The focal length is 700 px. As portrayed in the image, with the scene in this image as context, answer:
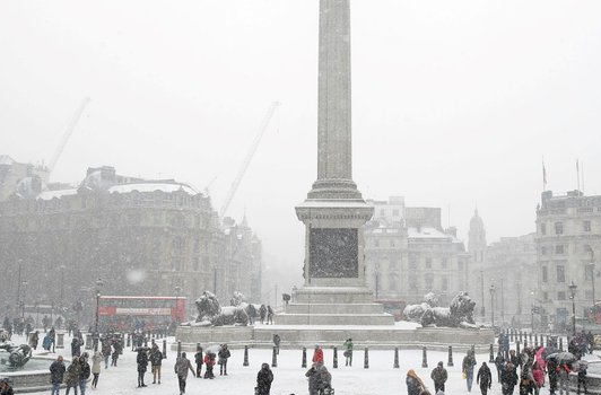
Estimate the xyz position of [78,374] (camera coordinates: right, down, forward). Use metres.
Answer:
(-6.84, 5.45, 22.29)

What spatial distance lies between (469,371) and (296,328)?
1560 cm

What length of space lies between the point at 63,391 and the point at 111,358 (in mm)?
10640

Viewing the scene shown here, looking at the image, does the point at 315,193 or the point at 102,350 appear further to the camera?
the point at 315,193

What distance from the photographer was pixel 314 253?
4201cm

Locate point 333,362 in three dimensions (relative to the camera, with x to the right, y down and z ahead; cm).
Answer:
(144, 701, 3017)

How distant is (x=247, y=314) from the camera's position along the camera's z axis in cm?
4015

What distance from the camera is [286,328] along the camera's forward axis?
125 ft

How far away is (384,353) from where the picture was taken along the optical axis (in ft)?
116

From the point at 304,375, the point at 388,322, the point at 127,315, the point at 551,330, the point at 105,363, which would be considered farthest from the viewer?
the point at 551,330

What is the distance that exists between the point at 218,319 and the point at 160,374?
34.2ft

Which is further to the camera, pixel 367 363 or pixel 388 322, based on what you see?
pixel 388 322

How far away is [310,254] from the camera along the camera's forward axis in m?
42.2

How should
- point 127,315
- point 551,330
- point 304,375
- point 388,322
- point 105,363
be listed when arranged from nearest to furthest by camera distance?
point 304,375 → point 105,363 → point 388,322 → point 127,315 → point 551,330

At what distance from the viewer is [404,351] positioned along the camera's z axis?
35.8 m

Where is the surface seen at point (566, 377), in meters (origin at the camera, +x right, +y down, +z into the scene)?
(8.79, 5.93, 23.15)

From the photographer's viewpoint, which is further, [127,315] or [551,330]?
[551,330]

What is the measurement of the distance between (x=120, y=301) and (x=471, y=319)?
31.3m

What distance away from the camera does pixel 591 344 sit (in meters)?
39.9

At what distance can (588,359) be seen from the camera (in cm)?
3334

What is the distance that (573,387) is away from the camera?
24.2m

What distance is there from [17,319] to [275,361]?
36438 mm

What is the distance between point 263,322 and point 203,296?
16.8ft
